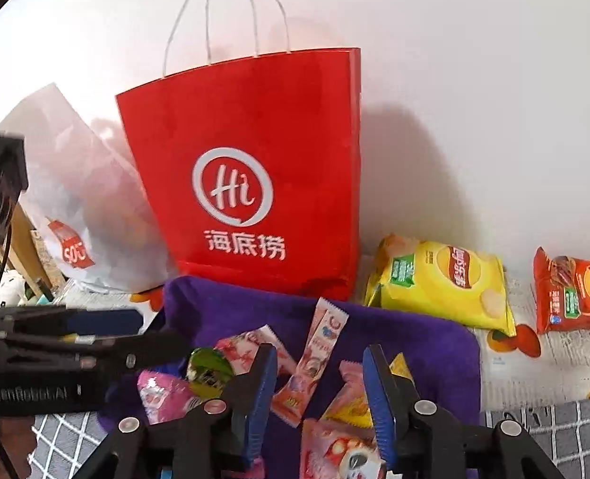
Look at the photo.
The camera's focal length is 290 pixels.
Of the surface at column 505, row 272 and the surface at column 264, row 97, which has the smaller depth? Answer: surface at column 264, row 97
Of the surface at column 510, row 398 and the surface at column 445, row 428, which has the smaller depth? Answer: surface at column 445, row 428
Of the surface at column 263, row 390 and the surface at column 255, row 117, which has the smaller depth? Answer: surface at column 263, row 390
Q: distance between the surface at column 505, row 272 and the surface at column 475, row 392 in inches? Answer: 9.6
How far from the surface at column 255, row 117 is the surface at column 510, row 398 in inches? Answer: 14.2
